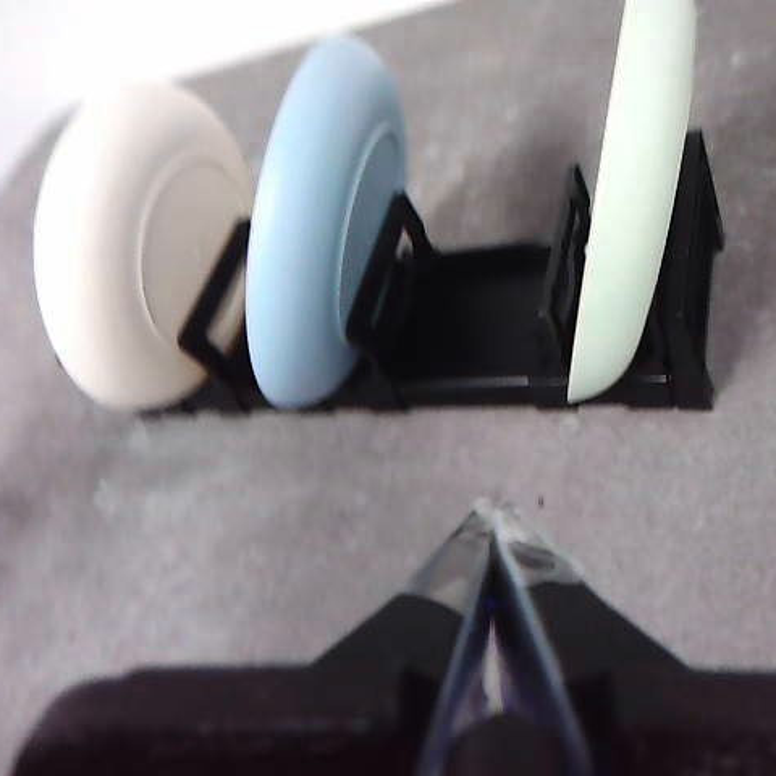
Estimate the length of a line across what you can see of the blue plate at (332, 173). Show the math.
Physical size ≈ 18.0 cm
Edge pixels: (276, 404), (365, 45)
Apparent size = √((365 − 276)² + (404 − 45)²) = 370 px
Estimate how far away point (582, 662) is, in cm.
8.0
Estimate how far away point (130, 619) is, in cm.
43.1
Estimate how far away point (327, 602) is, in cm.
38.7
